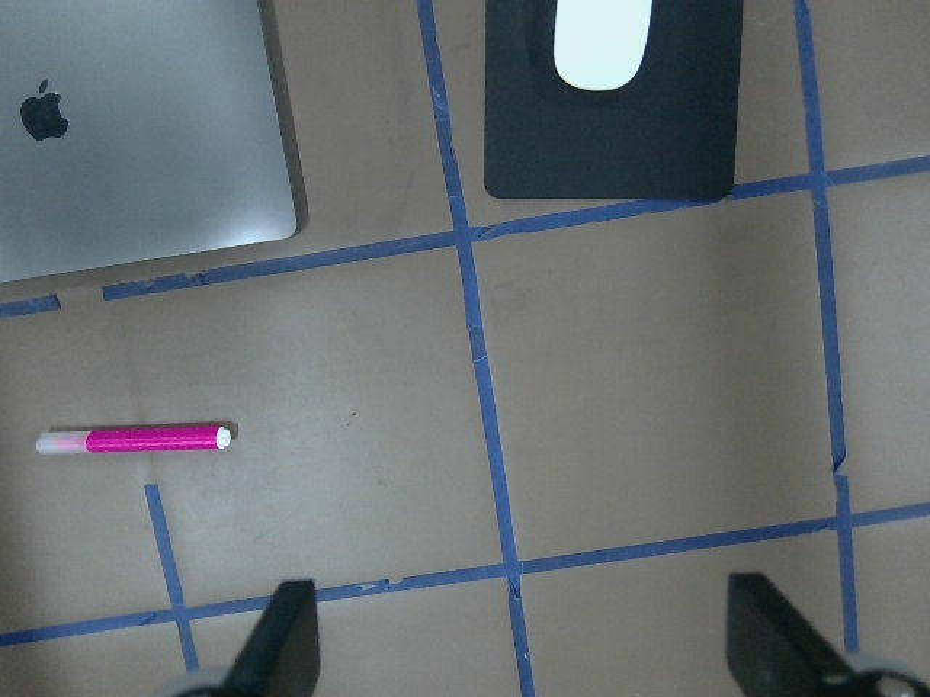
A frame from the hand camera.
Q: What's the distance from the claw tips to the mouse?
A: 372mm.
